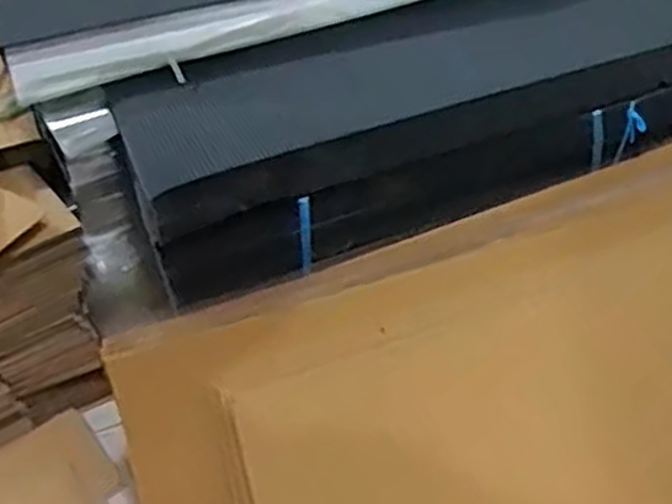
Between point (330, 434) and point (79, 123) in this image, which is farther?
point (79, 123)

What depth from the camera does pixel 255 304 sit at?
60.3 cm

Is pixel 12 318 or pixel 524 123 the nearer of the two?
pixel 524 123

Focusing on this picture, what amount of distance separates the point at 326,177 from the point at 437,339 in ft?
0.526

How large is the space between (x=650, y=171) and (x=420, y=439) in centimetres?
31.7

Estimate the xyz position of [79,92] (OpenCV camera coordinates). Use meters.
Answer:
(-0.215, -0.136, 0.687)

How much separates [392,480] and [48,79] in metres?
0.425

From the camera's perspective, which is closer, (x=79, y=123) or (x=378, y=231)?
(x=378, y=231)

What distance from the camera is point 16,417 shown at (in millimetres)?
784

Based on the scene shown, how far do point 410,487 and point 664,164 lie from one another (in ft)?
1.198

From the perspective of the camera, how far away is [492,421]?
659mm

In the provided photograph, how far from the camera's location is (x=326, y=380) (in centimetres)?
62.1

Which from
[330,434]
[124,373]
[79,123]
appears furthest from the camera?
[79,123]

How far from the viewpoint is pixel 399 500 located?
2.149ft

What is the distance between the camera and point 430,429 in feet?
2.141

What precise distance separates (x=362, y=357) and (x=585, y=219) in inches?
9.09

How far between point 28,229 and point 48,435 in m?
0.204

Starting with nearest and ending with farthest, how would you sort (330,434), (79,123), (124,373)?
(124,373) → (330,434) → (79,123)

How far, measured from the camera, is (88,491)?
74.5cm

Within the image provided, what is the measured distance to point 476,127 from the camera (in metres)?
0.608

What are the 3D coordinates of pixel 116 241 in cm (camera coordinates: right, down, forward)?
(-21.0, -1.2, 79.8)

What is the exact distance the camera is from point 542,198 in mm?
672

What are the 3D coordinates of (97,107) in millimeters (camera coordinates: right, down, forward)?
(-205, -127, 708)
